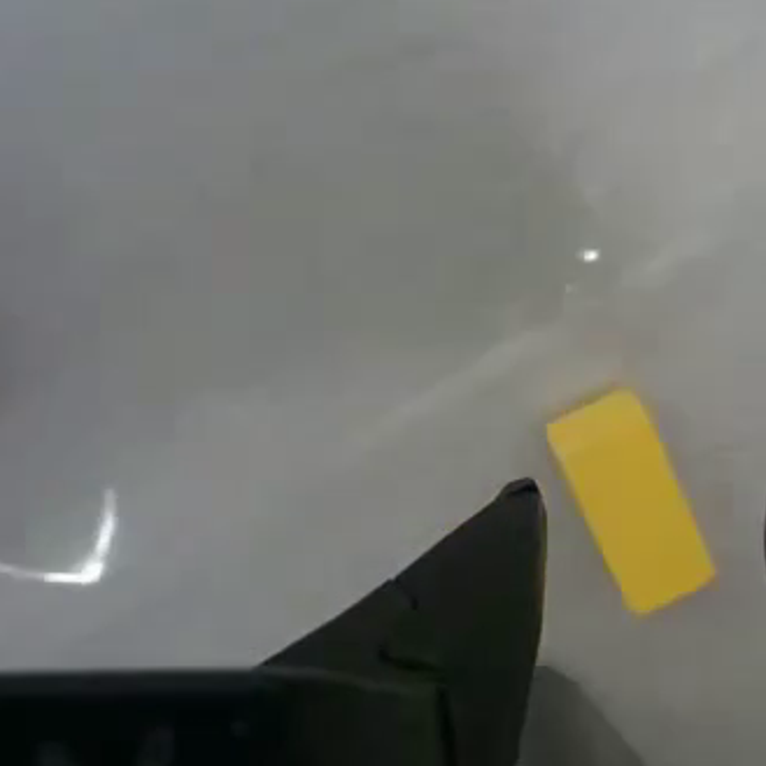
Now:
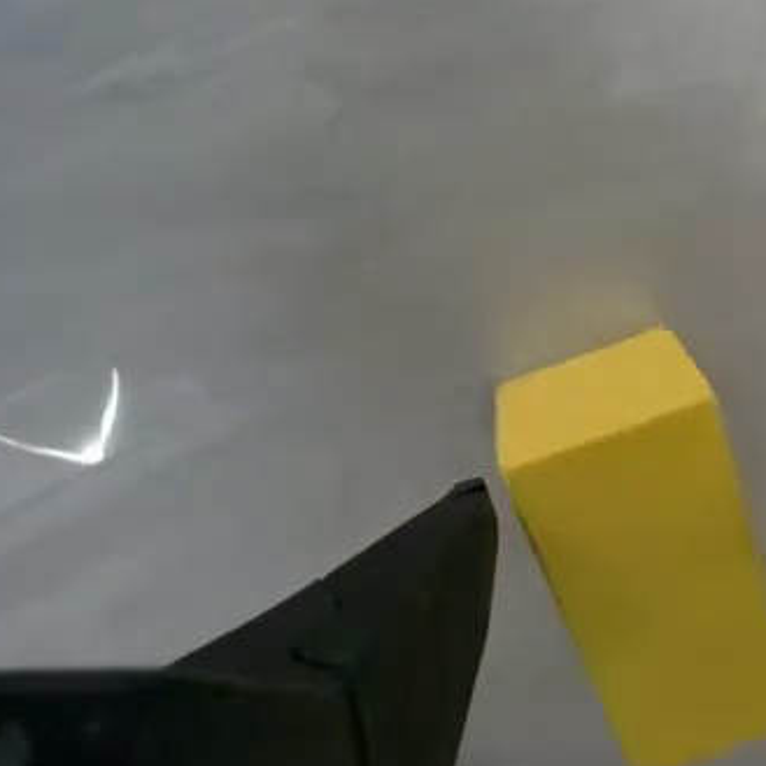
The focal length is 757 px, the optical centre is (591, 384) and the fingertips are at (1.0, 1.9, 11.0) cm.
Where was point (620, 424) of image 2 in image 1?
[606, 437]
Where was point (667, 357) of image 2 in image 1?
[627, 405]
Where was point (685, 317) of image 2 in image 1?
[635, 376]
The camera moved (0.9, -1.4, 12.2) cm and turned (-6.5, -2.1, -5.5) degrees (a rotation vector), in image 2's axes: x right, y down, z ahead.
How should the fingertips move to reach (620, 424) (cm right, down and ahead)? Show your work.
Match in image 1: (606, 437)
Lens distortion: small
Without the rotation = (606, 437) rotated by (6.5, 2.1, 5.5) degrees = (633, 354)
Parallax in y = 354 - 424 = -70 px
Pixels from centre = 354 - 384 = -30 px
Depth = (focal length * move down - pixels from centre * move ahead) / parallax = (757 * (-1.4) - (-30) * 12.2) / (-70) = (-1059.8 - (-366)) / (-70) = -693.8 / (-70) = 9.9 cm
Right of the camera = (x - centre x) * depth / focal length = (620 - 591) * 9.9 / 757 = 0.4 cm
Down from the camera = (y - centre y) * depth / focal length = (424 - 384) * 9.9 / 757 = 0.5 cm
From the fingertips = (right, down, depth) - fingertips = (0.4, 0.5, 9.9) - (1.0, 1.9, 11.0) = (-0.6, -1.4, -1.1) cm
Between the fingers? maybe
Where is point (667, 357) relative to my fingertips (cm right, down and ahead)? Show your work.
Match in image 1: (627, 405)
Lens distortion: small, but there's too little parallax to triangulate reliably
Depth: about 11.1 cm
Right of the camera = (x - centre x) * depth / focal length = (667 - 591) * 11.1 / 757 = 1.1 cm
Down from the camera = (y - centre y) * depth / focal length = (357 - 384) * 11.1 / 757 = -0.4 cm
From the fingertips = (right, down, depth) - fingertips = (1.1, -0.4, 11.1) - (1.0, 1.9, 11.0) = (0.1, -2.3, 0.1) cm
Between the fingers? no
